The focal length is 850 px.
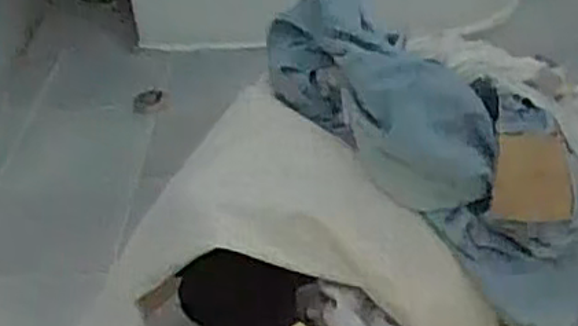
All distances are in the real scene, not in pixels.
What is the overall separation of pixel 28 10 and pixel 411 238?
0.711 m

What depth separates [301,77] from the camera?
68.1 centimetres

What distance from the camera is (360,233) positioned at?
0.583m

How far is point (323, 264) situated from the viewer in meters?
0.568

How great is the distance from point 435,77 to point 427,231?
0.109m

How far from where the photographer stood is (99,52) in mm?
1160

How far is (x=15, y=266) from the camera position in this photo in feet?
3.496

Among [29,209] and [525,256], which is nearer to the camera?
[525,256]

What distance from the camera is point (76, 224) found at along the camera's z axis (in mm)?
1043

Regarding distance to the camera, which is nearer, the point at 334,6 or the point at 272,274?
the point at 272,274

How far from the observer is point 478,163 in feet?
1.930

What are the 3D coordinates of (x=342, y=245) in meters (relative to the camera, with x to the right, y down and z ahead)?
(0.036, 0.056, 0.576)

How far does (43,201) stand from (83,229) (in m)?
0.057

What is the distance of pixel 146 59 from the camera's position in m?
1.175

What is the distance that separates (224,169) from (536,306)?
0.786 feet

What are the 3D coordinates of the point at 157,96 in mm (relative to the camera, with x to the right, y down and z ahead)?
(-172, -86, 1133)

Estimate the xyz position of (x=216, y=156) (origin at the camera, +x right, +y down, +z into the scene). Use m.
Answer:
(-0.051, -0.005, 0.604)

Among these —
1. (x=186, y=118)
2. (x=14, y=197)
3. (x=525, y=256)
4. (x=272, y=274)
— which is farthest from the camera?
(x=186, y=118)

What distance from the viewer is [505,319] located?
23.33 inches

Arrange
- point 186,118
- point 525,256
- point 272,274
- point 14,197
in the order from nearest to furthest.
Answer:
point 272,274, point 525,256, point 14,197, point 186,118

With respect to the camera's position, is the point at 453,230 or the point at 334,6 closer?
the point at 453,230

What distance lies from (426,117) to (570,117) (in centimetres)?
16.5

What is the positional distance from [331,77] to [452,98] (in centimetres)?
13.0
